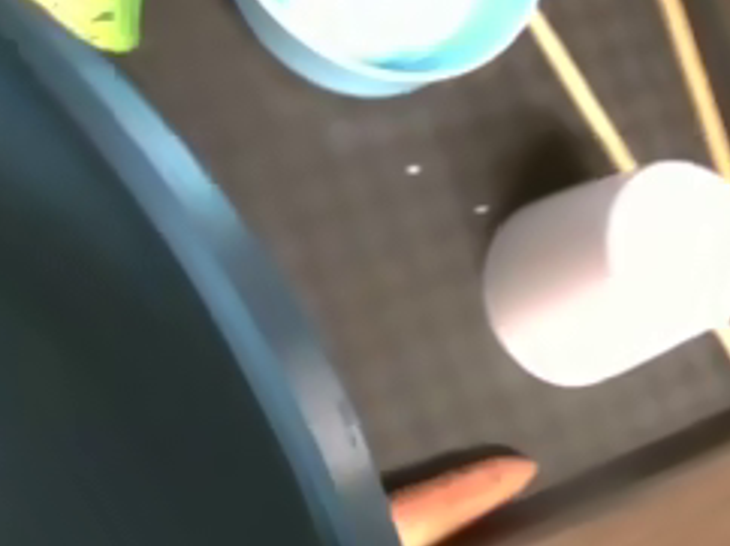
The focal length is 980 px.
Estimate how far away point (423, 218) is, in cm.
38.3
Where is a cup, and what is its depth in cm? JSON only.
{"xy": [622, 263], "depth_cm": 31.8}
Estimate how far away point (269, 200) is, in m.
0.362
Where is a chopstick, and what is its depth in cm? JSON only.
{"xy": [701, 85], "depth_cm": 43.6}
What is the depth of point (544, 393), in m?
0.394
